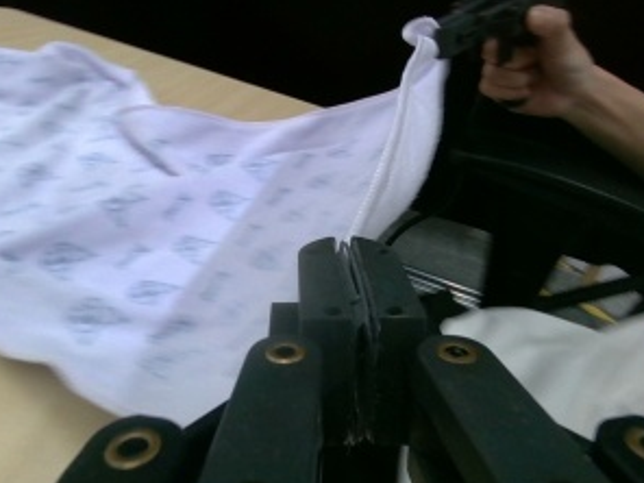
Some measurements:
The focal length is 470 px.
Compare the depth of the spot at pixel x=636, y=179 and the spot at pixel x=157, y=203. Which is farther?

In this photo, of the spot at pixel x=636, y=179 and the spot at pixel x=157, y=203, the more distant one is the spot at pixel x=636, y=179.

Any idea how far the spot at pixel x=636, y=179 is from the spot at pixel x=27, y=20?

The 3D distance between the spot at pixel x=636, y=179 and the spot at pixel x=27, y=20 comes to 76.2 cm.

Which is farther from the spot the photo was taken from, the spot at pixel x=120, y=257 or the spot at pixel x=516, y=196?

Out of the spot at pixel x=120, y=257 and the spot at pixel x=516, y=196, the one further from the camera is the spot at pixel x=516, y=196.

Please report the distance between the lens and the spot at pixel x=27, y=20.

Measured from the camera, the spot at pixel x=27, y=20 is 62.2 cm away.

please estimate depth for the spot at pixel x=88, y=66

The scene depth at the spot at pixel x=88, y=66 is 52.2 cm.

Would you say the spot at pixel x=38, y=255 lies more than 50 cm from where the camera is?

no

